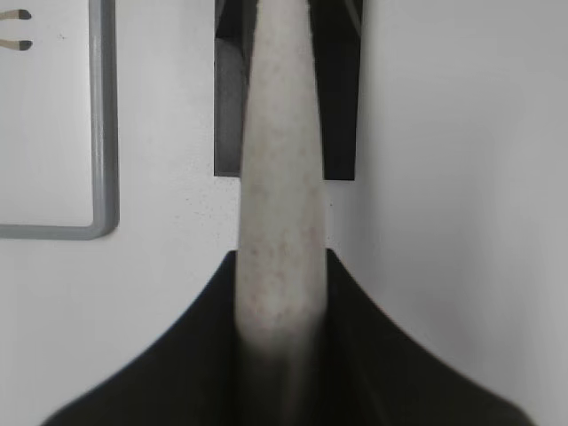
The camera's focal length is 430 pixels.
Input: Quick sanity check: the point at column 233, row 101 more than 0.43 metres out from the camera?
Output: nope
Input: Tell me whether the point at column 275, row 204 is closer to the camera than the point at column 34, row 173.
Output: yep
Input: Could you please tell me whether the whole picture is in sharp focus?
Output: No, the lower part of the picture is noticeably blurry.
Input: When you look at this photo, can you tell me which of the two, the point at column 369, row 204 or the point at column 353, row 27, is positioned farther away from the camera that took it?
Output: the point at column 369, row 204
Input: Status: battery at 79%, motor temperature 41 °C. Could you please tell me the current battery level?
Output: The battery is at 79%.
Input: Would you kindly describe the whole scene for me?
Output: A long, pale, speckled object runs down the middle of the view, with dark shapes on both sides of it near the bottom. Behind it are a black rectangular item and a plain, light surface. At the left is part of a grey frame with rounded corners, with two small dark-tipped marks at the top.
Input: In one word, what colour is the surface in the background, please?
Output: White
Input: So how far away from us is the point at column 380, row 137 in this picture in meters?
Output: approximately 0.239 metres
